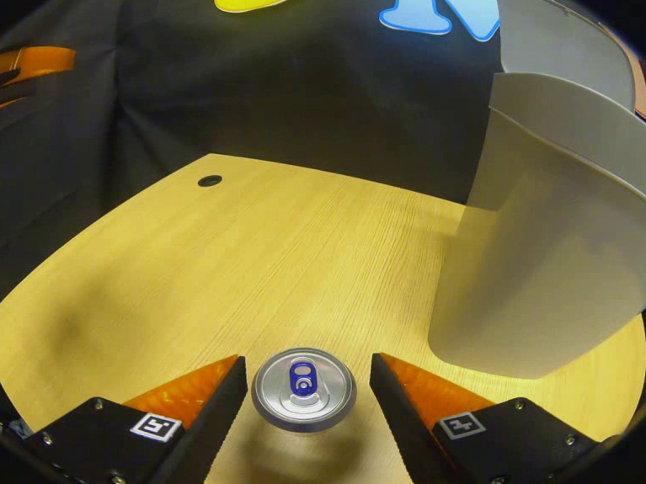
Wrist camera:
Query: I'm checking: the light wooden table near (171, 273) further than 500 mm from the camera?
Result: No.
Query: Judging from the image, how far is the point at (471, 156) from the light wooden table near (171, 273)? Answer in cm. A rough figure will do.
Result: 53
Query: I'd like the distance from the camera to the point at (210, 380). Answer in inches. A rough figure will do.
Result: 4
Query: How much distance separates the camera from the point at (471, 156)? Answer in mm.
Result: 402
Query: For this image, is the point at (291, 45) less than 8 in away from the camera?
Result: No.
